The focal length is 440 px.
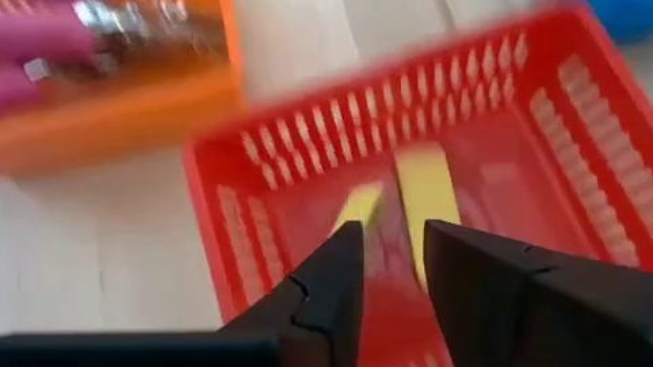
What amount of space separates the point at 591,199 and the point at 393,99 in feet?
0.306

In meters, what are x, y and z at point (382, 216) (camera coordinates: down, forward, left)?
(0.014, 0.191, -0.025)

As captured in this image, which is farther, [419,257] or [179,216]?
[179,216]

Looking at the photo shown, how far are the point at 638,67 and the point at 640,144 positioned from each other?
78mm

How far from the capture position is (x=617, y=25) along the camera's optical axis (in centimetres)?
17.5

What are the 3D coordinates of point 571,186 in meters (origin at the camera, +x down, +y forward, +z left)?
(0.001, 0.183, -0.106)

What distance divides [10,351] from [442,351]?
164 mm

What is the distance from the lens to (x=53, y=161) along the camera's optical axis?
20.7cm

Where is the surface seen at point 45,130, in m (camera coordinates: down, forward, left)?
(-0.020, 0.167, 0.102)

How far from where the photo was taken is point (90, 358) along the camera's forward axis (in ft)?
0.116

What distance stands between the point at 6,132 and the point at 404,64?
5.81 inches

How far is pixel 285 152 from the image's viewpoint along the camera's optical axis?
177 millimetres

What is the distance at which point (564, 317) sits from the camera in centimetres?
5.0

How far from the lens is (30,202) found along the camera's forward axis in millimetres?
219

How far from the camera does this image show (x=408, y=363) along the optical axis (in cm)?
17.5

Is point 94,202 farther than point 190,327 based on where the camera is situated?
Yes

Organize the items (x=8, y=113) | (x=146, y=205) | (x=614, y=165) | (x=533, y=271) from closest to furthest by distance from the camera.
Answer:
(x=533, y=271)
(x=614, y=165)
(x=8, y=113)
(x=146, y=205)

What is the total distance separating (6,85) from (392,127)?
0.512ft

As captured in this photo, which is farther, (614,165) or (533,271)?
(614,165)

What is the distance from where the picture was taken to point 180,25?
207 mm

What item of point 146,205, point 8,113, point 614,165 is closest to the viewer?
point 614,165

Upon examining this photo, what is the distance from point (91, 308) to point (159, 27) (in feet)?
0.419

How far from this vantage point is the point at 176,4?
209mm
